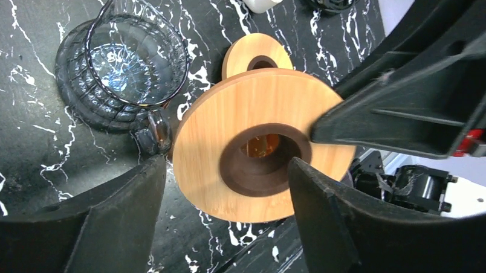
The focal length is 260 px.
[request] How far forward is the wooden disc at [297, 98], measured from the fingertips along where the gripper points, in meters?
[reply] 0.024
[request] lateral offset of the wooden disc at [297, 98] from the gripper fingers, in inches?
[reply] right: 1.6
